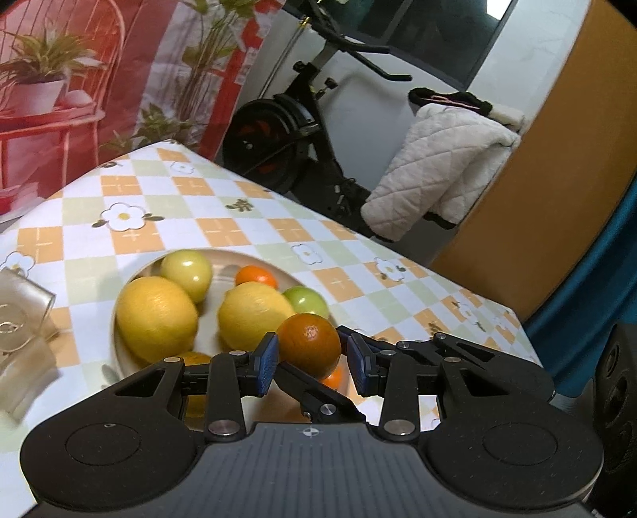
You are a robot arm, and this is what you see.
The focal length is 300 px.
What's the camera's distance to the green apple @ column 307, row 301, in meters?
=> ~0.254 m
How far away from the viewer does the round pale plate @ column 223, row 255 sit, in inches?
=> ~11.1 in
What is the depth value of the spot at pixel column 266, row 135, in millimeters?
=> ~1190 mm
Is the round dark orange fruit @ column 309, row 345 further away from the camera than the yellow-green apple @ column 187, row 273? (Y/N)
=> N
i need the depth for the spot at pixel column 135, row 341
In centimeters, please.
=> ~16.0 cm
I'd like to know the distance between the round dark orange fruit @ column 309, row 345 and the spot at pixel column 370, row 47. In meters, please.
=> ~0.943 m
